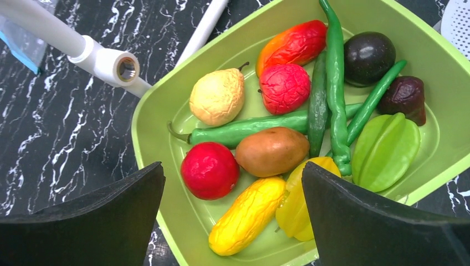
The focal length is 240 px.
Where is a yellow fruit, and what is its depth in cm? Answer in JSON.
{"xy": [218, 93], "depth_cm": 31.4}
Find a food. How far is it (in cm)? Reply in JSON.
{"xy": [237, 228], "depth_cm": 27.6}
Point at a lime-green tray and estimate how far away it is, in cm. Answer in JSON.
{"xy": [188, 216], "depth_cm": 31.2}
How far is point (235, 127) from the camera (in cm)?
33.1
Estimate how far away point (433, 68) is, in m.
0.26
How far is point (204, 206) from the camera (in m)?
0.34
